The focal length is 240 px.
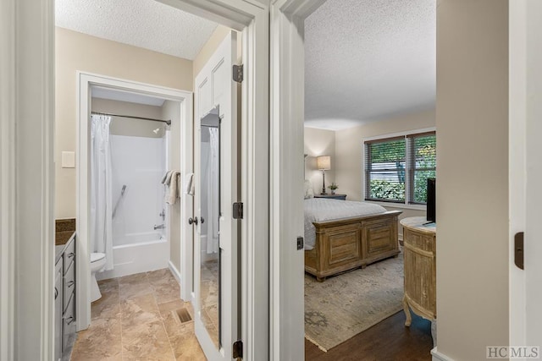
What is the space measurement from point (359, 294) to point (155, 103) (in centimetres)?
387

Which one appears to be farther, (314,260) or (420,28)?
(314,260)

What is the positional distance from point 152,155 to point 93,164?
835mm

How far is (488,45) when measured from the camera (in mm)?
1173

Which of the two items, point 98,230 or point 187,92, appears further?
point 98,230

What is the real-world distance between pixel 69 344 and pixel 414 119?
224 inches

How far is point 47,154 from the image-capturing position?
2.57ft

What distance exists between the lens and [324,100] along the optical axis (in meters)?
3.93

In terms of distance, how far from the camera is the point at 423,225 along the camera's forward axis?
1.90 metres

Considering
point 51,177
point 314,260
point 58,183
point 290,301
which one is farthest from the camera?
point 314,260

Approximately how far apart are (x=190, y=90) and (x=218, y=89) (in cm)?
120

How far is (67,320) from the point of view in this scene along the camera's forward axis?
165 centimetres

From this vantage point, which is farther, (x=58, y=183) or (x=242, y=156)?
(x=58, y=183)

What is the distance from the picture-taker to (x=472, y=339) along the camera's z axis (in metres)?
1.25

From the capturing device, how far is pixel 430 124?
4.46 metres

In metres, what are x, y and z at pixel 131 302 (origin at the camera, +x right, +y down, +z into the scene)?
(-1.40, 1.23, 2.45)

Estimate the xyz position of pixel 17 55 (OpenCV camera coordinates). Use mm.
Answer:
(-755, -373, 724)

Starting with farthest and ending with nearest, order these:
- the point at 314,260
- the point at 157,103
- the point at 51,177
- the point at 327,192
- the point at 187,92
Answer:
1. the point at 327,192
2. the point at 157,103
3. the point at 314,260
4. the point at 187,92
5. the point at 51,177

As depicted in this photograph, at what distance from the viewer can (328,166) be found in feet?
19.5

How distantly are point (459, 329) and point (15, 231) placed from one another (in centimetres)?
196

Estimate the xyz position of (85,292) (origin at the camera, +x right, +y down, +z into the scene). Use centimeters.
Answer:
(-155, 95, 204)

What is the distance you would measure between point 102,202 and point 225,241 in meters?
2.77

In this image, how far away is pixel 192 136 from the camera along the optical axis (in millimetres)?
2453
